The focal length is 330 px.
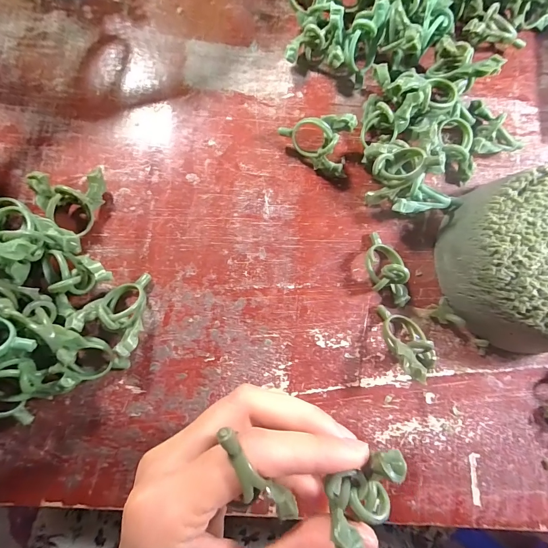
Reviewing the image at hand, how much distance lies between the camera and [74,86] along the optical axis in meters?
0.21

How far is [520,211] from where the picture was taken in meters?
0.18

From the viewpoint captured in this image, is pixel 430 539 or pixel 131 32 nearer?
pixel 131 32

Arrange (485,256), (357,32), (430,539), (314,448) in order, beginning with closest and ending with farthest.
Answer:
(314,448), (485,256), (357,32), (430,539)

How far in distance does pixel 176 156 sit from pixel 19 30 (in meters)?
0.13

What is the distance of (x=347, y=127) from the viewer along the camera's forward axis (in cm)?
20.3

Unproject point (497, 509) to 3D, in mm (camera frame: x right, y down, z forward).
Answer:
(133, 140, 196)

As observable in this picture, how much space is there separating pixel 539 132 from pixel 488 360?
16.8cm

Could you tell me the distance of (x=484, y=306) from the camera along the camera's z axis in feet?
0.62

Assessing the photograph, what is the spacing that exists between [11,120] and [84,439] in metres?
0.19

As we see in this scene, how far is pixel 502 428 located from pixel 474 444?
2.1 centimetres

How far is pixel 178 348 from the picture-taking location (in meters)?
0.19

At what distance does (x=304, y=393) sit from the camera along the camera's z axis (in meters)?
0.19

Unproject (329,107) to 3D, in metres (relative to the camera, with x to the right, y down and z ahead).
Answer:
(0.038, -0.113, 0.224)

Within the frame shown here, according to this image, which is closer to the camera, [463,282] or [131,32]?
[463,282]

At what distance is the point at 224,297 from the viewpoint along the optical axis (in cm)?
19.8

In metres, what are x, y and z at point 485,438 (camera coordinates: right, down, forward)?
(0.129, 0.100, 0.201)

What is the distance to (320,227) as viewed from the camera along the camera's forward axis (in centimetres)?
21.1

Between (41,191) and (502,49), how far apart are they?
0.32 m

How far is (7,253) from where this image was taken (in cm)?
15.1

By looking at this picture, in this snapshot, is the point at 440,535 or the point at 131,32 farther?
the point at 440,535

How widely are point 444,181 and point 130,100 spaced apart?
0.21m

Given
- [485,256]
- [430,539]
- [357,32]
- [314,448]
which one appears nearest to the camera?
[314,448]
